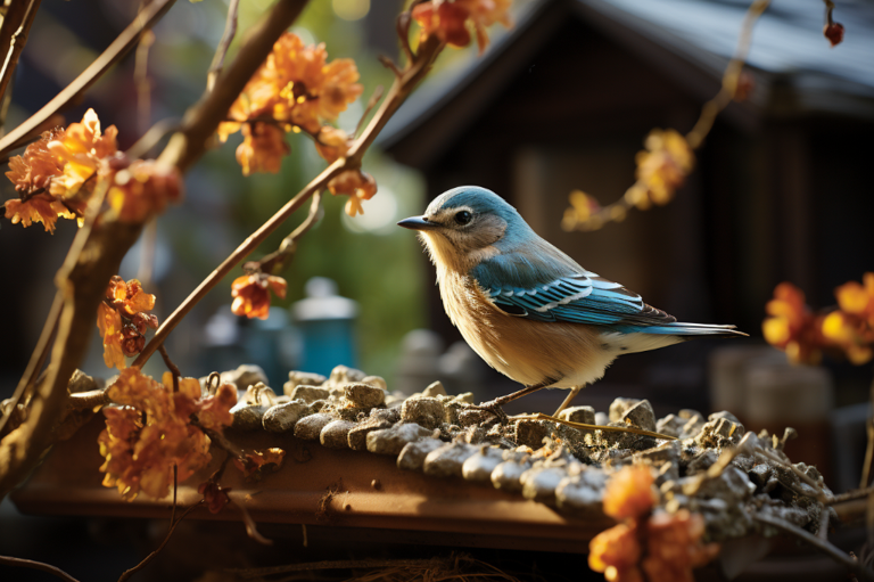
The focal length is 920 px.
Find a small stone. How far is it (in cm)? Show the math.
Pixel: (396, 437)
Endpoints: (368, 445), (433, 431)
Size in the image = sqrt((433 - 368)**2 + (445 - 431)**2) = 66 px
Physical size ~ 2.4 cm
Depth = focal length * physical size / size in the image = 920 * 2.4 / 66 = 33.5 cm
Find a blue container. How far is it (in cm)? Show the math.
Pixel: (326, 327)
Endpoints: (320, 277), (330, 373)
Size in the image = sqrt((330 - 320)**2 + (373 - 277)**2) = 97 px
Physical size ~ 12.5 cm
Depth = focal length * physical size / size in the image = 920 * 12.5 / 97 = 118.6 cm
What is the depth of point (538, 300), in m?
0.471
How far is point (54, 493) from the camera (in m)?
0.372
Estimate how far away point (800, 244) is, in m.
0.946
